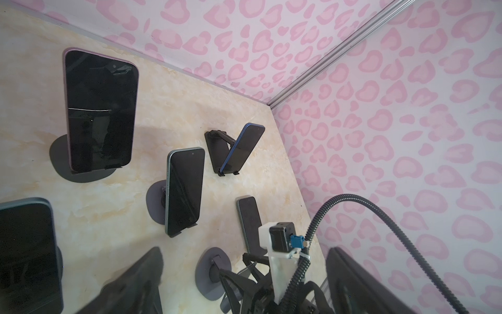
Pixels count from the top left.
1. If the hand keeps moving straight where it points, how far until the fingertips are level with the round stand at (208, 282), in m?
0.145 metres
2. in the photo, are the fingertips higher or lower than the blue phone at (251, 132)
lower
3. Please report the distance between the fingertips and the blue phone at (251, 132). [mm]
332 millimetres
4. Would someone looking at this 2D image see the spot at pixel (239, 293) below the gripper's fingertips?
yes
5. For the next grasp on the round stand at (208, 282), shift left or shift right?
left
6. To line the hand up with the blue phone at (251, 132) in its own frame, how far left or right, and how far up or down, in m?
right: 0.022 metres; down: 0.048 metres
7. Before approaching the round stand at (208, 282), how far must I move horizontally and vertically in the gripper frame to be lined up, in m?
left: 0.068 metres; down: 0.275 metres
